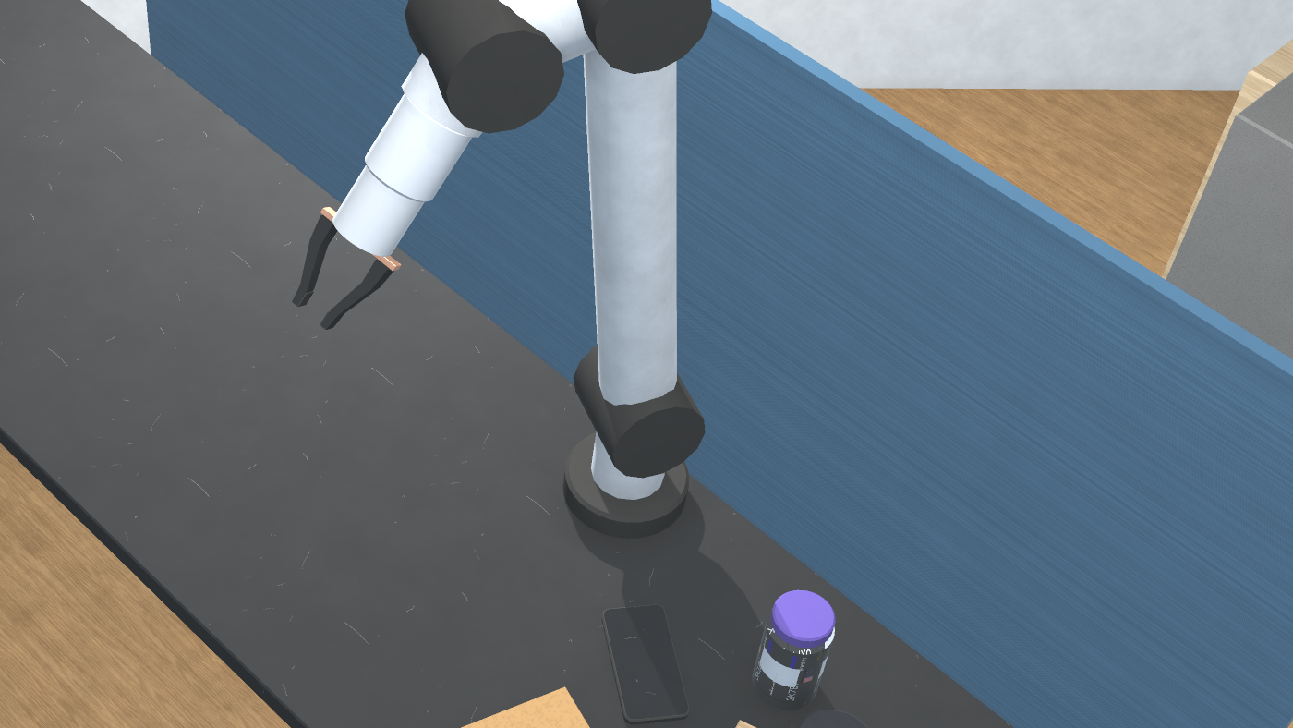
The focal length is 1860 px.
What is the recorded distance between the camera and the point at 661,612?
196.5 centimetres

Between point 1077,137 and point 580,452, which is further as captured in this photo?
point 1077,137

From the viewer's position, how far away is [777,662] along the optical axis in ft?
6.080

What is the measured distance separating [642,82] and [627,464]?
49.3 cm

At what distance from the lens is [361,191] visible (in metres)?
1.637

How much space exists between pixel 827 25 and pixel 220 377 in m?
2.323

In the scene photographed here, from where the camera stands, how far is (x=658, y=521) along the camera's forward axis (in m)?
2.031

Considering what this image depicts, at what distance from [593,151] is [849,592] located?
85.0cm

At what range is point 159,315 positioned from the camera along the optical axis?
2198mm

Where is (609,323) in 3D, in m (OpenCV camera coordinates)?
(-0.037, -0.040, 1.848)

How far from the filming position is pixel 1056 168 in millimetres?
4153

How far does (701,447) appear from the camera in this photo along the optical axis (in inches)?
94.45

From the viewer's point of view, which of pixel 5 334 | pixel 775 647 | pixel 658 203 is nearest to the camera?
pixel 658 203

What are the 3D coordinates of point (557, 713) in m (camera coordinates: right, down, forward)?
(-0.088, 0.344, 1.832)

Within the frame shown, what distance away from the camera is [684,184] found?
7.130 feet

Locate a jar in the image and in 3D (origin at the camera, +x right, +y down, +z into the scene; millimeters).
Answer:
(793, 649), at (145, 281, 1831)

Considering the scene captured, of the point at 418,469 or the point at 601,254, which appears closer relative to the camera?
the point at 601,254
